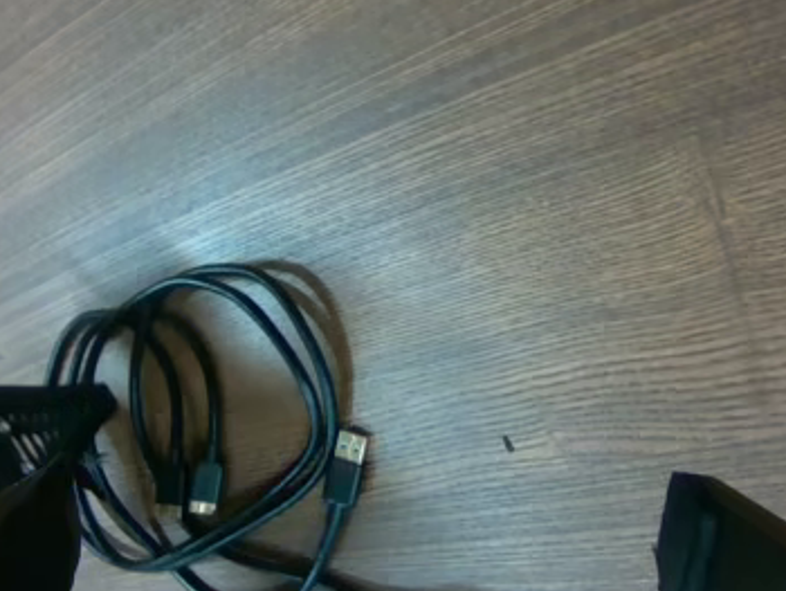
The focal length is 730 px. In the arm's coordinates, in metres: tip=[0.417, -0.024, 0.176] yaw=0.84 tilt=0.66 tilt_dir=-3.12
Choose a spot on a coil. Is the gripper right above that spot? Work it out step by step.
Coil: at (209, 428)
Spot straight below the gripper: (628, 356)
Offset right in the picture ~ -0.194 m
Offset up in the picture ~ -0.047 m
Picture right, in the arm's axes = (cos(yaw), sin(yaw)) = (cos(0.84), sin(0.84)) = (0.667, 0.745)
Picture up, in the arm's axes = (-sin(yaw), cos(yaw)) = (-0.745, 0.667)
Move = offset right * picture right + offset up * picture up = -0.194 * (0.667, 0.745) + (-0.047) * (-0.745, 0.667) = (-0.094, -0.176) m
New position = tip + move = (0.417, -0.024) + (-0.094, -0.176) = (0.323, -0.200) m
Length of the move = sqrt((-0.094)**2 + (-0.176)**2) = 0.200 m
Lined up (within 0.02 m)? 0.200 >= 0.02, so no
